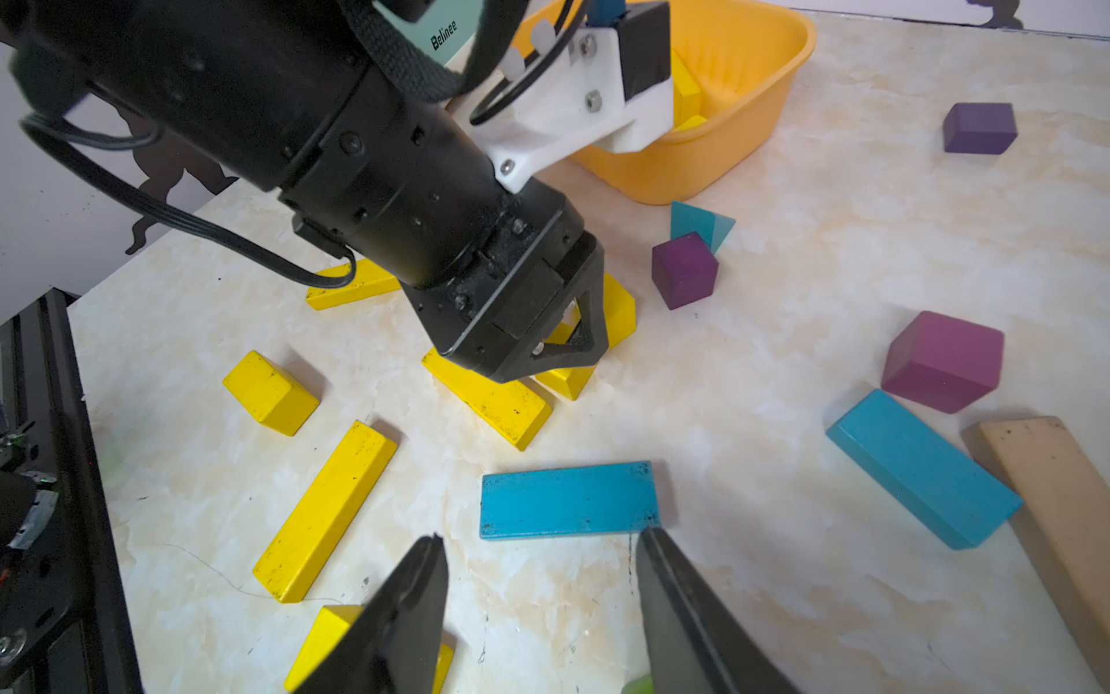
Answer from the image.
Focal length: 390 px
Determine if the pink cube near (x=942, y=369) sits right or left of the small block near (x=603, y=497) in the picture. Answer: right
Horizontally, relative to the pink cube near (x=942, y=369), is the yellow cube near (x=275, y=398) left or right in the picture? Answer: left
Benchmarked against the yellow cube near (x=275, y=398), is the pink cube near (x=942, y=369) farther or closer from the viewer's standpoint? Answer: closer
